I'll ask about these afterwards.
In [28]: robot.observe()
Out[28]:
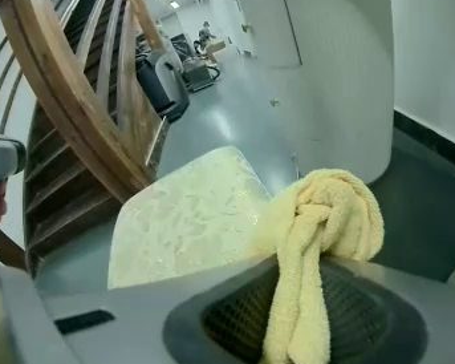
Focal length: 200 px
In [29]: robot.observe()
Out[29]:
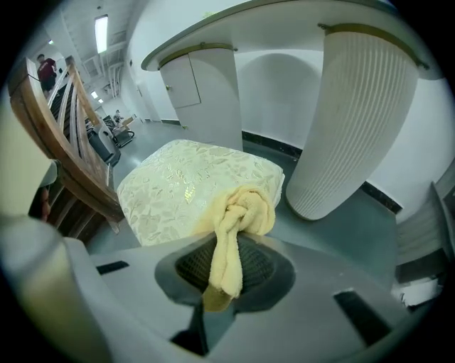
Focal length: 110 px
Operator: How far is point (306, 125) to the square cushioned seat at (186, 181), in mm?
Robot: They're about 808 mm apart.
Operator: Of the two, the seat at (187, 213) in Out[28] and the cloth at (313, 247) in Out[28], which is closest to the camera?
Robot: The cloth is the nearer one.
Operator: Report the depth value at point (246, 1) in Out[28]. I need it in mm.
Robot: I'd estimate 359 mm.
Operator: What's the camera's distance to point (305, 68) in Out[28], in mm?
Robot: About 369 mm.
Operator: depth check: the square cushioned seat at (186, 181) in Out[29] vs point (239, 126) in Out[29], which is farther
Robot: I'd go with point (239, 126) in Out[29].
